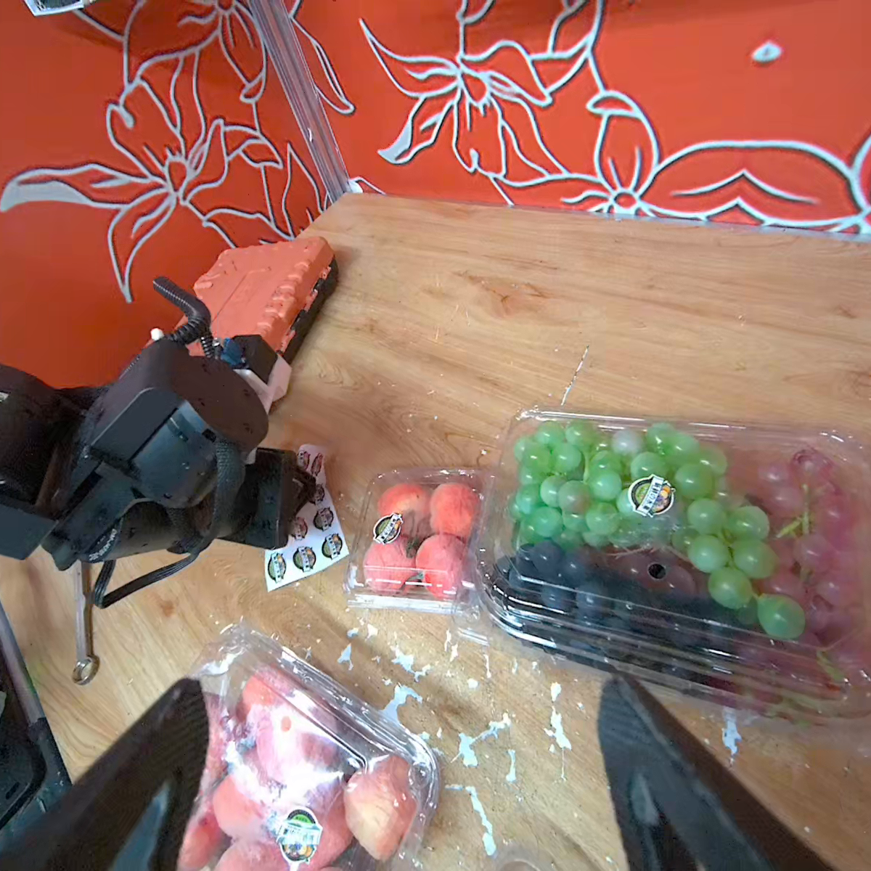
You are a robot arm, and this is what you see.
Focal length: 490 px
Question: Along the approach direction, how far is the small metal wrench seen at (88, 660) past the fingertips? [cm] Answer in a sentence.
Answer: The remaining forward travel before the fingers are even with the small metal wrench seen at (88, 660) is 22.5 cm.

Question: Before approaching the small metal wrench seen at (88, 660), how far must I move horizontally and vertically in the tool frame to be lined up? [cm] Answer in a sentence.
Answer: The gripper should go 27.4 cm to the left and 26.8 cm down.

